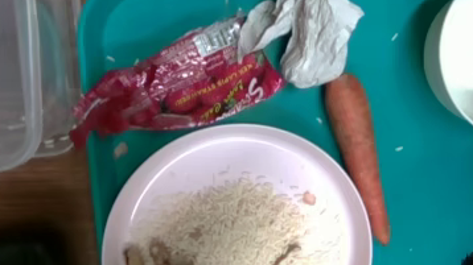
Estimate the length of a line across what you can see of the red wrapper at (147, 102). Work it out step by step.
Actual size ~ 12.9 cm
Edges: (71, 138), (257, 51)
Size in pixels = sqrt((257 - 71)**2 + (138 - 51)**2) = 205 px
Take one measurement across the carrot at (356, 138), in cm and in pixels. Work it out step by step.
Actual size ~ 12.5 cm
Edges: (339, 78), (386, 242)
Size in pixels = sqrt((386 - 339)**2 + (242 - 78)**2) = 171 px
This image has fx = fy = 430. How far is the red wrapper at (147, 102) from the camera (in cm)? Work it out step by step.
Depth = focal length * actual size / size in pixels = 430 * 12.9 / 205 = 27.1 cm
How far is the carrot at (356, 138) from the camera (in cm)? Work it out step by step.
Depth = focal length * actual size / size in pixels = 430 * 12.5 / 171 = 31.4 cm
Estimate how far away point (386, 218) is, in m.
0.310
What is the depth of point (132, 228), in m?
0.303
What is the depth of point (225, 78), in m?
0.289
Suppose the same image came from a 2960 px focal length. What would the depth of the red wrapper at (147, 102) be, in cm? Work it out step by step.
Depth = focal length * actual size / size in pixels = 2960 * 12.9 / 205 = 186.3 cm
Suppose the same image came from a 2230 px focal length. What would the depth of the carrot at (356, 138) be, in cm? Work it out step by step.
Depth = focal length * actual size / size in pixels = 2230 * 12.5 / 171 = 163.0 cm
